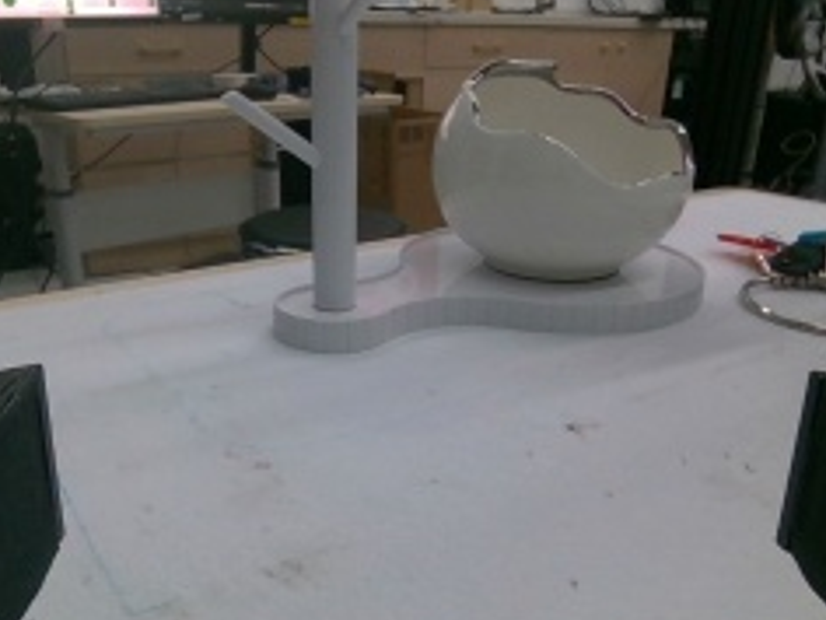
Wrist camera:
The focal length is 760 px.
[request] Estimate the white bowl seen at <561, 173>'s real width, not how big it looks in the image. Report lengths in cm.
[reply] Around 12.3 centimeters, I'd say.
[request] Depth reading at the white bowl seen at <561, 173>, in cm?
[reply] About 35.5 centimeters.
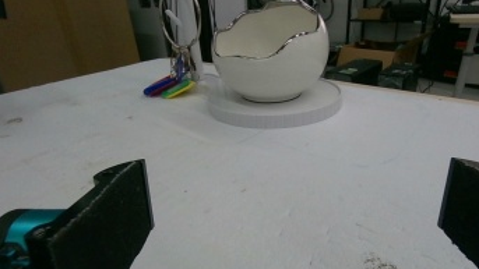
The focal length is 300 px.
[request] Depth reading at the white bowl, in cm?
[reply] About 38.9 centimeters.
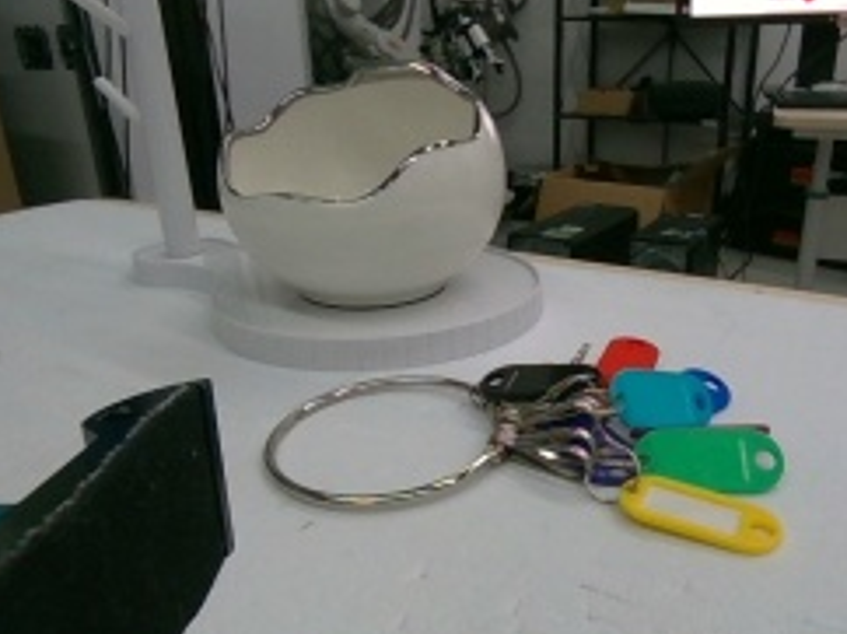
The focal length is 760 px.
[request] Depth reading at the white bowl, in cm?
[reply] About 39.9 centimeters.
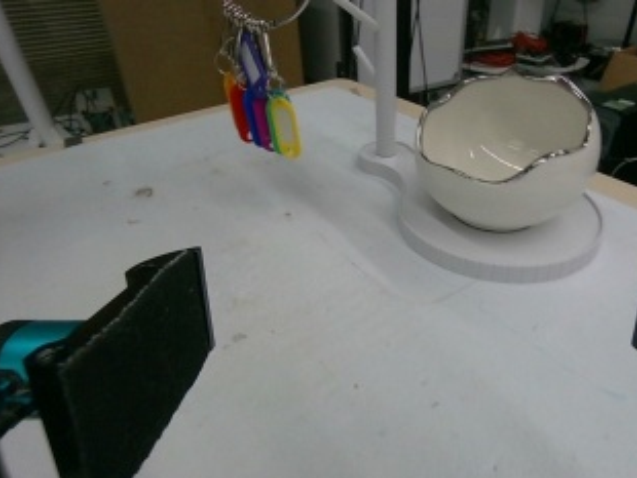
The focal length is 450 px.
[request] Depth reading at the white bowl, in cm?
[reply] About 37.2 centimeters.
